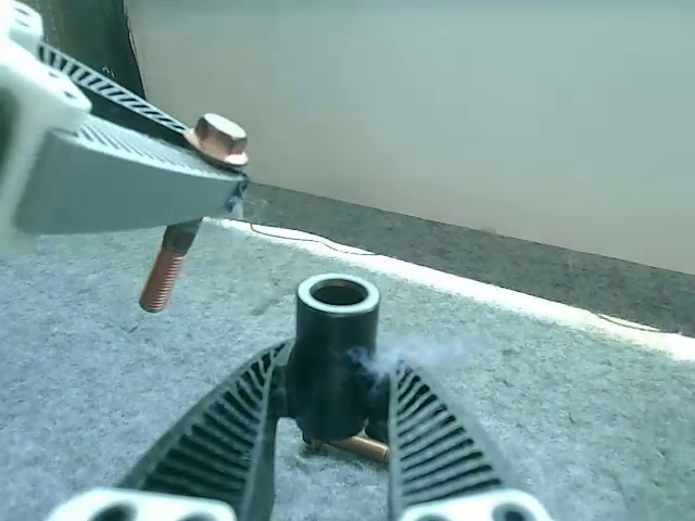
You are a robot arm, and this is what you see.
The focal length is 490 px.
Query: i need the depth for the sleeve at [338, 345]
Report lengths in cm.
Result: 10.7cm
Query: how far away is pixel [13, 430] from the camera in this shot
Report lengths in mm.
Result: 288mm
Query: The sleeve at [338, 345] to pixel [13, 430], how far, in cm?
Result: 28.2cm
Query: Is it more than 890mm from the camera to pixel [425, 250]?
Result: no
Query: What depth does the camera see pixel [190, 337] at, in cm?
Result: 36.1cm
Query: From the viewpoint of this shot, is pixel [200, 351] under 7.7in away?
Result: no
